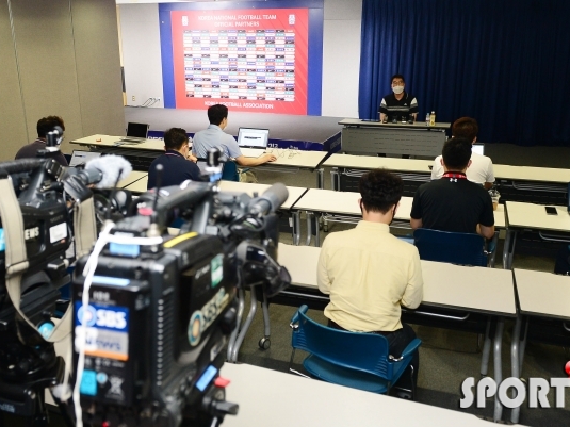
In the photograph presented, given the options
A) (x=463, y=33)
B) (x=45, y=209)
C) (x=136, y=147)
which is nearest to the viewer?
(x=45, y=209)

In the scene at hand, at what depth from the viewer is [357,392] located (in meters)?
1.61

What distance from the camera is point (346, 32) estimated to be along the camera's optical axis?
8.53 m

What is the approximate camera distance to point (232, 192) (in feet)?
4.08

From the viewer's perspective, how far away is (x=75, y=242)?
1.56m

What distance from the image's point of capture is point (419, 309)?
2386 millimetres

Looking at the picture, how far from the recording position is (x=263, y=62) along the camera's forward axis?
9.12 meters

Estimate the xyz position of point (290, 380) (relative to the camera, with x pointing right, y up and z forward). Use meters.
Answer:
(0.02, -0.55, 1.68)

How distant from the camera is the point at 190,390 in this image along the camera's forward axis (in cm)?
97

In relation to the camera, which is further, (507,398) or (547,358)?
(547,358)

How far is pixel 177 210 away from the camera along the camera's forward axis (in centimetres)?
106

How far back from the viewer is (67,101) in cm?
764

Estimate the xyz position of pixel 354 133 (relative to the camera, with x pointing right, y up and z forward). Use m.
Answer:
(1.04, 1.20, 7.58)

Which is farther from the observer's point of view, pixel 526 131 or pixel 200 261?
pixel 526 131

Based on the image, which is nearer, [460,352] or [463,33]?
[460,352]

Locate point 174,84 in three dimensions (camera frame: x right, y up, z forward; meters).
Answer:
(-2.15, 2.50, 9.99)

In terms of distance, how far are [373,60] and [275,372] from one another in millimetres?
7523

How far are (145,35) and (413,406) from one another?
9.87 meters

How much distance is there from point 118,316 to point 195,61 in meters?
9.41

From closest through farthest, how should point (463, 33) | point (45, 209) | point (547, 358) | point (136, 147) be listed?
point (45, 209) < point (547, 358) < point (136, 147) < point (463, 33)

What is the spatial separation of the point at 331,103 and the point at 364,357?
7.48m

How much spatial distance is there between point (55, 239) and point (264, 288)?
64 cm

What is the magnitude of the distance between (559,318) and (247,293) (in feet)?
7.32
